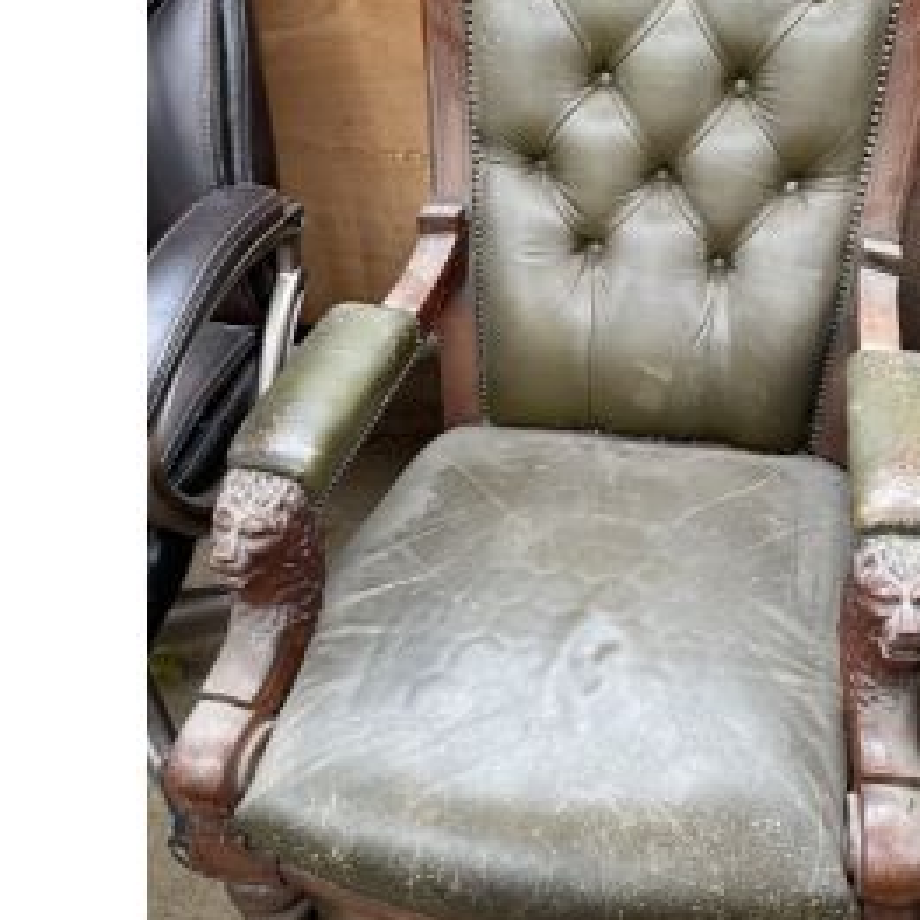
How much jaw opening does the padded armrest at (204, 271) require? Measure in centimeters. Roughly 8.2 cm.
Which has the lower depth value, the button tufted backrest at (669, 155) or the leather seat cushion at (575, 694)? The leather seat cushion is closer.
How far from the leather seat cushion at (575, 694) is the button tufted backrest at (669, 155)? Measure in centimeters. ~56.5 cm
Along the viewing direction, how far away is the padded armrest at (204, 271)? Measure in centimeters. About 151.9 cm from the camera.
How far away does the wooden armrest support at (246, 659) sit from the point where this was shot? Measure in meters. About 1.390 m from the camera.
